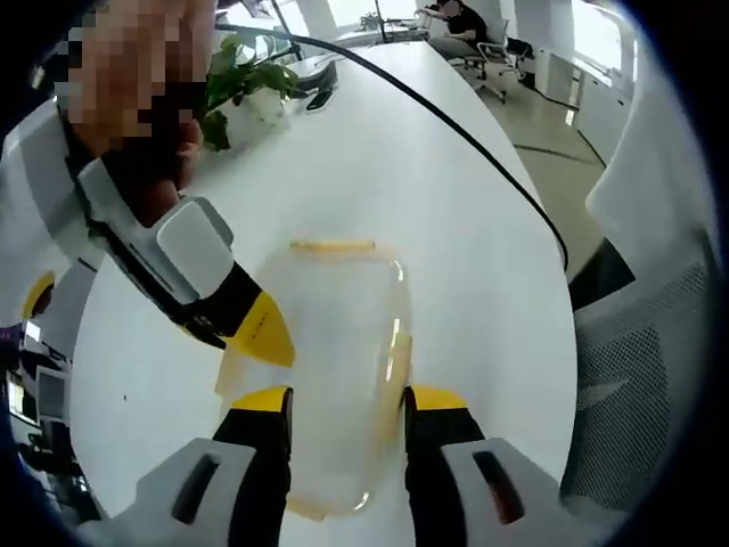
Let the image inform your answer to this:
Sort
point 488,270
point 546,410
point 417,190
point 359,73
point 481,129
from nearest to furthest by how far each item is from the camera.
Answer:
point 546,410, point 488,270, point 417,190, point 481,129, point 359,73

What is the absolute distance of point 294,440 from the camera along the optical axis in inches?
6.69

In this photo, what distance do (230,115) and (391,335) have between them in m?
0.53

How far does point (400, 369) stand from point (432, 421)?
0.360ft

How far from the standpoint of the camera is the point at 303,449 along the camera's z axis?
0.17 metres

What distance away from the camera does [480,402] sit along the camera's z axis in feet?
0.51

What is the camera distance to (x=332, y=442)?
164 mm

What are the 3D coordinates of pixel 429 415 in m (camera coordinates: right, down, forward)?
(0.027, 0.053, 0.079)

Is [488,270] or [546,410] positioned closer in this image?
[546,410]

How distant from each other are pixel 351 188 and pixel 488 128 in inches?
10.50

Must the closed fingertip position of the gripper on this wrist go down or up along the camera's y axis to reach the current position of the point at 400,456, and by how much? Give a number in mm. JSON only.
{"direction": "down", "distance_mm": 90}

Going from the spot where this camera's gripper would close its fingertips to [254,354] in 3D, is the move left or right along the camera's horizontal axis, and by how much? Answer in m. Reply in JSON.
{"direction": "left", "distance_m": 0.043}

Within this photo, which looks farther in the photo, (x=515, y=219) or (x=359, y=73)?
(x=359, y=73)

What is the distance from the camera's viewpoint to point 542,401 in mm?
137

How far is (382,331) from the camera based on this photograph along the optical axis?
0.662ft

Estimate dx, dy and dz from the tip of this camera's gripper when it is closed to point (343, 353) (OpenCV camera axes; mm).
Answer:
(-11, 16, 76)

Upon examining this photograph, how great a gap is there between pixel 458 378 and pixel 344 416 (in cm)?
9.7

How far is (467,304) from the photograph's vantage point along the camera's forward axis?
0.20 meters

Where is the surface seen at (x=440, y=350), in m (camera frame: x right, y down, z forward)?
(0.066, 0.060, 0.183)

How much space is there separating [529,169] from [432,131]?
57.92 inches

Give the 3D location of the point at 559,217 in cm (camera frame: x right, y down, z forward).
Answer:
(119.1, -35.1, 103.2)

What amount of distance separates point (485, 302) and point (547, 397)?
106 millimetres

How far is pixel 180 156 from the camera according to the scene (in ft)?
0.22

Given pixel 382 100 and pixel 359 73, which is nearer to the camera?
pixel 382 100

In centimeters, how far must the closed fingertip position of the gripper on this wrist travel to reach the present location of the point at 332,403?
8.2

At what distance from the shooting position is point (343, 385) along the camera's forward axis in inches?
7.35

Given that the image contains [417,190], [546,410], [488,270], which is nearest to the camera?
[546,410]
